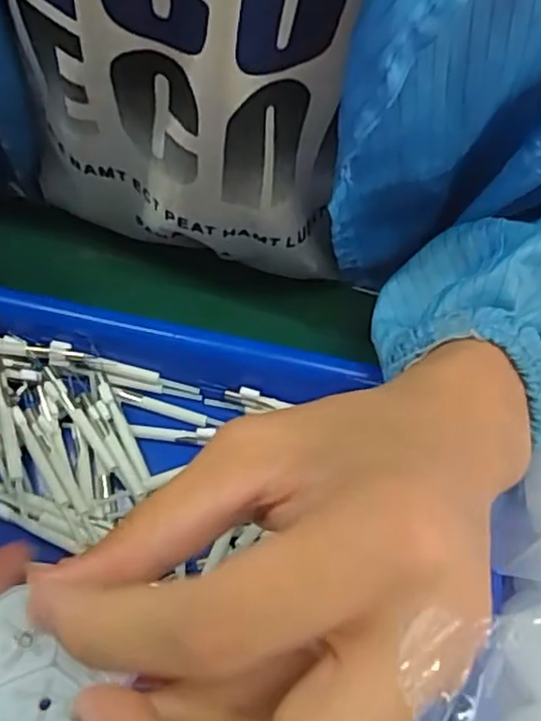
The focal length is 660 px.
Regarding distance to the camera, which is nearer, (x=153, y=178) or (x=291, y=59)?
(x=291, y=59)

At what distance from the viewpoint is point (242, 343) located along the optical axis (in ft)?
0.941

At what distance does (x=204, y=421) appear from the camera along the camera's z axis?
0.280 meters

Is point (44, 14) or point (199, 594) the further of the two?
point (44, 14)

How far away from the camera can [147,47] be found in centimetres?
21.6

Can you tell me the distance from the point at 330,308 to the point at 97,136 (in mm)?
129

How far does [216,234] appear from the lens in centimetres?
28.2

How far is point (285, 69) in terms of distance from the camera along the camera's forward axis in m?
0.221

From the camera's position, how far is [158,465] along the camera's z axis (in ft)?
0.866

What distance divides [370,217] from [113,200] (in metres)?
0.111

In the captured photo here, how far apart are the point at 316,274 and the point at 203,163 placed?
8.4cm

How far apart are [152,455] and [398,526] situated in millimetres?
156

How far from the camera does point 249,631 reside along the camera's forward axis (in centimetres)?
11.5

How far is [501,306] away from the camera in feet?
0.743

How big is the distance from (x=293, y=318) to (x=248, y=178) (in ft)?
0.317

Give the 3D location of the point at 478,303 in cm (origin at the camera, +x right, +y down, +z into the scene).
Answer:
(7.1, -1.8, 22.9)

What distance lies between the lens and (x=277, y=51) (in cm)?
21.3

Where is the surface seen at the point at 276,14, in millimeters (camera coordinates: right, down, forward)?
(2, -96, 202)

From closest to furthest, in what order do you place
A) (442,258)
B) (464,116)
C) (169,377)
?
(464,116) → (442,258) → (169,377)

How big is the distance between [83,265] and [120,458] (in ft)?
0.369

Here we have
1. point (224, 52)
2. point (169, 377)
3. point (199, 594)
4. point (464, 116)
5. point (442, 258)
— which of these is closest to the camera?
point (199, 594)

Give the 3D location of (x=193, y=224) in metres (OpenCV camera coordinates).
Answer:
(-0.031, -0.053, 0.277)

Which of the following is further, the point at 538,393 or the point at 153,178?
the point at 153,178
